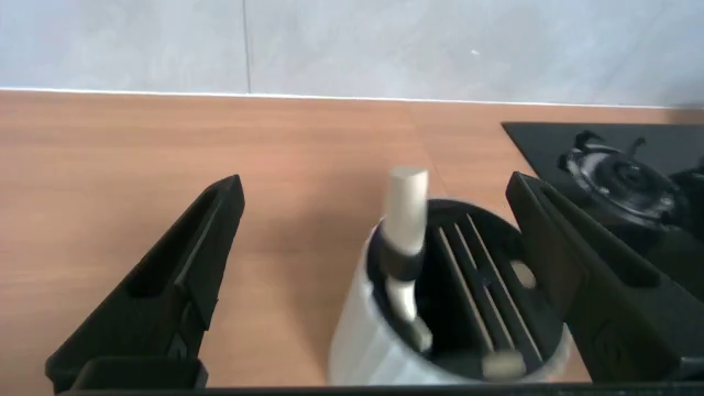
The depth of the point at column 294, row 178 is 0.541 m.
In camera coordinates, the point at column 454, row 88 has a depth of 0.775 m.
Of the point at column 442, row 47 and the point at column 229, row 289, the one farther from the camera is the point at column 442, row 47.
